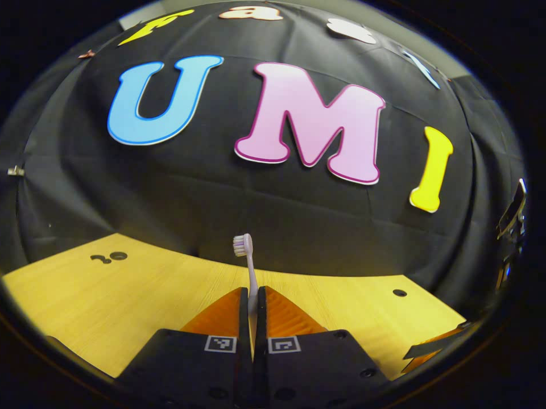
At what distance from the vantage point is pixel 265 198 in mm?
387

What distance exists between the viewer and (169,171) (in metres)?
0.352

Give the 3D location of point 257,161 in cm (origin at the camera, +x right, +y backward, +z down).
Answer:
(-3.1, -36.0, -10.1)

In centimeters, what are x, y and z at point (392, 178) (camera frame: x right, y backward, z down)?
(30.6, -38.9, -7.7)

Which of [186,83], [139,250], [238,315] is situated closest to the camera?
[238,315]

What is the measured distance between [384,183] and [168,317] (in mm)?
564

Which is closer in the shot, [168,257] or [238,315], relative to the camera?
[238,315]

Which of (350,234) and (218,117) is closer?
(218,117)

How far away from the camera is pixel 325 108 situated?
344mm

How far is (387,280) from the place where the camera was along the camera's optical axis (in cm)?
48.7

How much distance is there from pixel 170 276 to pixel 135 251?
0.163 m

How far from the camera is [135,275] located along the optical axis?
0.963 ft

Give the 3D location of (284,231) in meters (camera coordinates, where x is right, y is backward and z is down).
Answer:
(0.028, -0.416, 0.071)

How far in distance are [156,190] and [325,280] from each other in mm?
523

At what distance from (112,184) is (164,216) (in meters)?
0.199

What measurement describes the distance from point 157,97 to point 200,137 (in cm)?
18.1

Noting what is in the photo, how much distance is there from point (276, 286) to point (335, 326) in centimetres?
18.5

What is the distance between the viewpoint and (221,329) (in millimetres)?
71

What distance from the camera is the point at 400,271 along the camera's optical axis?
497 mm

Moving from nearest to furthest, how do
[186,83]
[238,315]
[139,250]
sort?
[238,315] < [186,83] < [139,250]

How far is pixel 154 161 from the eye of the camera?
0.341 meters

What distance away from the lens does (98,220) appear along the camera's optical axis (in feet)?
1.205

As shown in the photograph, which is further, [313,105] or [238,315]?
[313,105]
